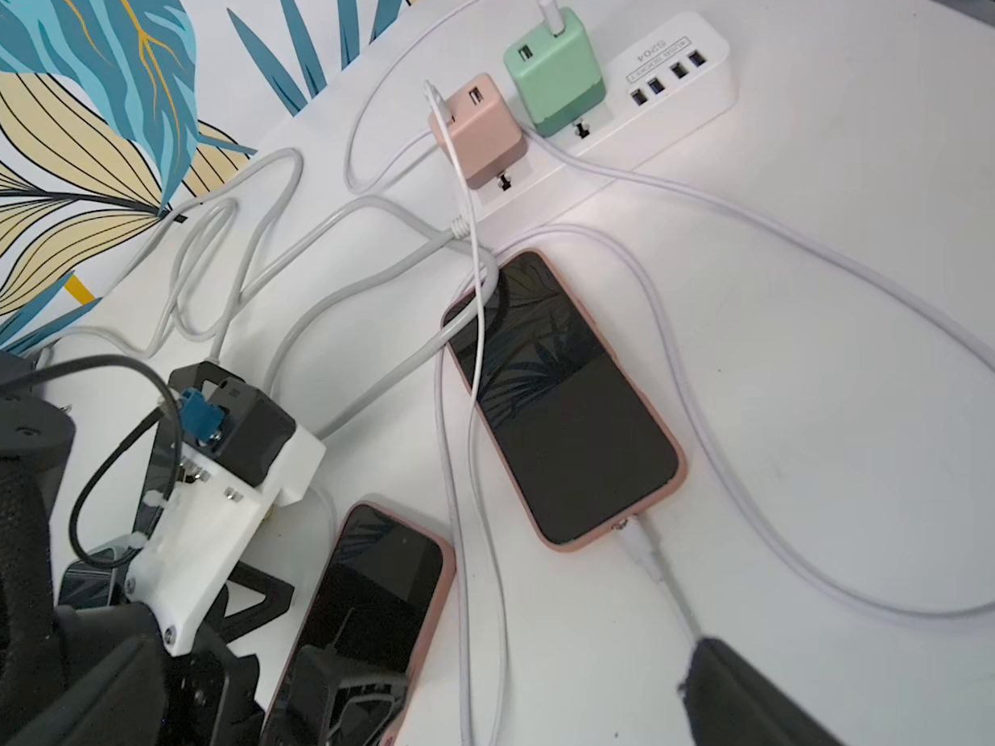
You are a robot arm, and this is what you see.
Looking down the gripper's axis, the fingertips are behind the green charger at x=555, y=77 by 25.4 centimetres.
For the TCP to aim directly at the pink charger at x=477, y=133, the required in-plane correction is 2.9 centimetres to the right and 5.7 centimetres up.
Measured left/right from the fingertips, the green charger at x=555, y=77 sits 6.8 centimetres to the right.
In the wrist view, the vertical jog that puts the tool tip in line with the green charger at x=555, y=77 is 8.3 centimetres up.
